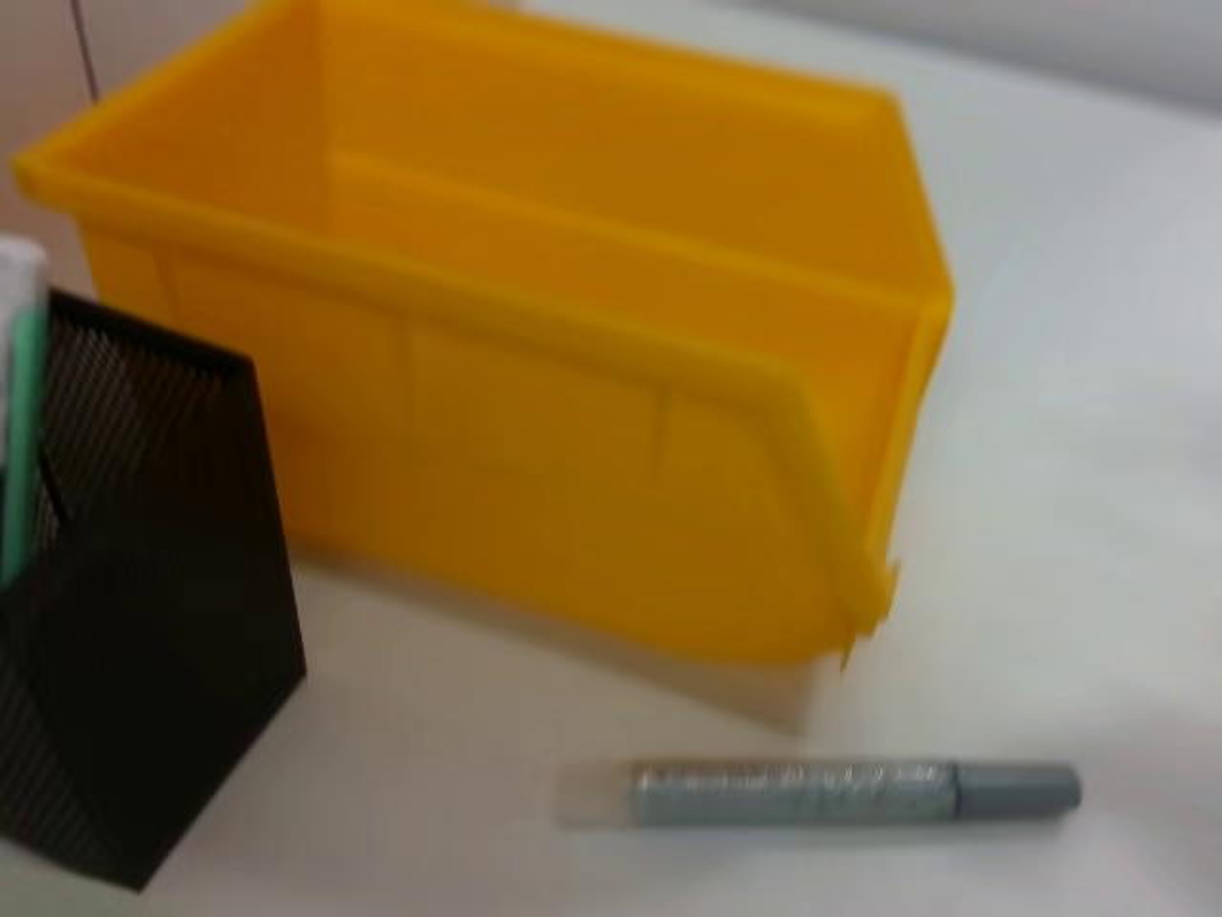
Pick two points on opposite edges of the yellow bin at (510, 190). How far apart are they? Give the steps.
Actual span ≈ 21.9 cm
Edge pixels: (79, 222), (917, 403)
Span in pixels = sqrt((917 - 79)^2 + (403 - 222)^2) = 857 px
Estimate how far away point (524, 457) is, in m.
0.284
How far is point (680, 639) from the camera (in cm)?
31.9
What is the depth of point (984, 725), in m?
0.320
